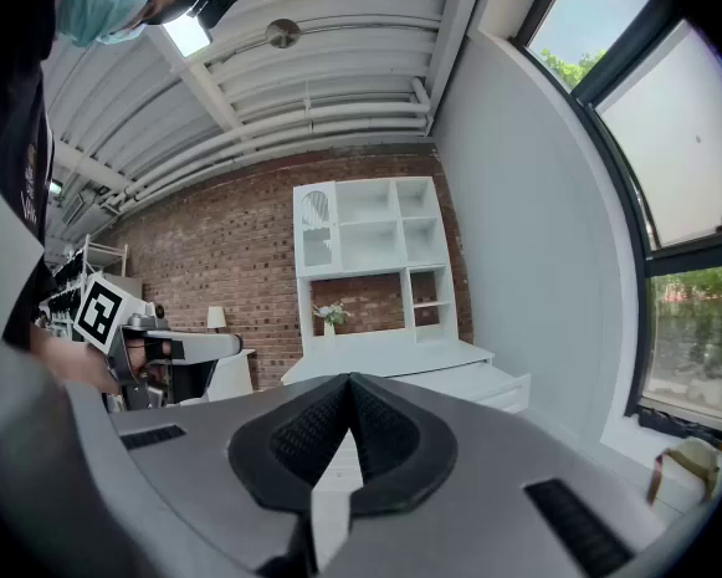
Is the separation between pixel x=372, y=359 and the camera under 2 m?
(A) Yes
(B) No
(A) Yes
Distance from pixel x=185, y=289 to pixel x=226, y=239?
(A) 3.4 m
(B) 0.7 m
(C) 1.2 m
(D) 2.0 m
(B) 0.7 m
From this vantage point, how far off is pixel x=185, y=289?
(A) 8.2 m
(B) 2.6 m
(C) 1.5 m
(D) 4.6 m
(C) 1.5 m
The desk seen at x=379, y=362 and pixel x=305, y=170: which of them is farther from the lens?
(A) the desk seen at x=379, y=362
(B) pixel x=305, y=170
(B) pixel x=305, y=170
